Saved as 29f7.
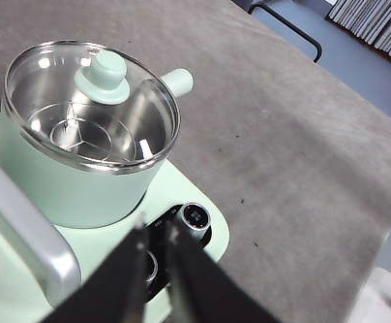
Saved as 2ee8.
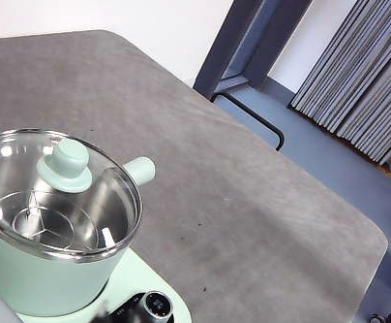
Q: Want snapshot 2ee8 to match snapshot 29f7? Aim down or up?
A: down
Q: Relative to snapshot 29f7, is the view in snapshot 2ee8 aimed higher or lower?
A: higher
